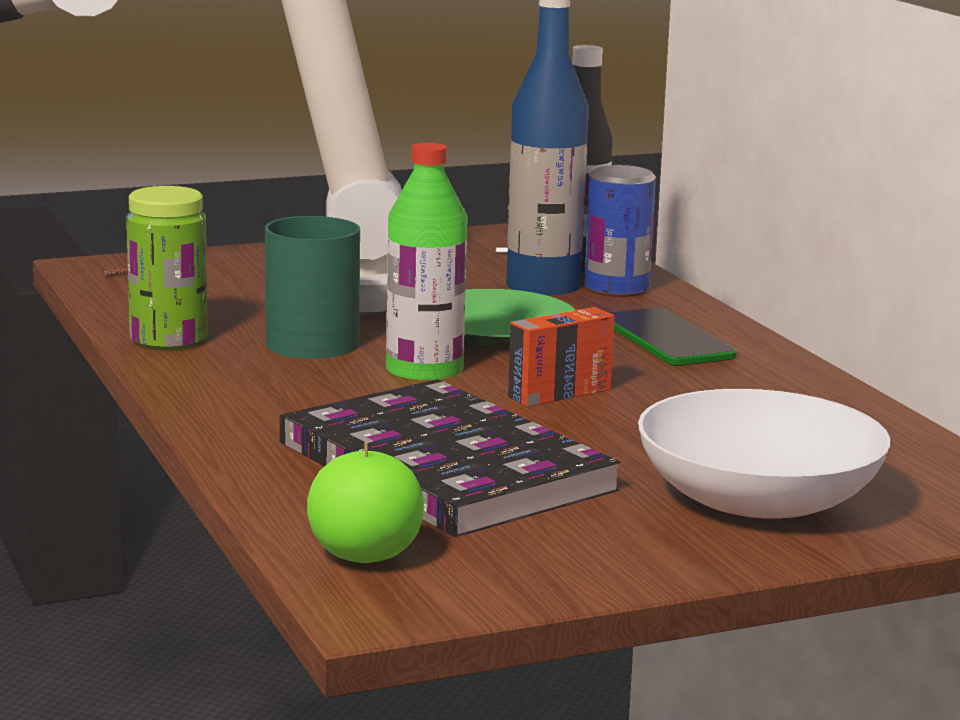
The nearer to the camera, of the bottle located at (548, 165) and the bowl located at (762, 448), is the bowl.
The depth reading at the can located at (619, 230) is 6.5 feet.
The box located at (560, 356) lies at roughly 5.6 feet from the camera.
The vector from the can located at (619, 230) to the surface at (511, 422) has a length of 1.5 feet.
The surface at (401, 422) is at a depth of 5.2 feet.
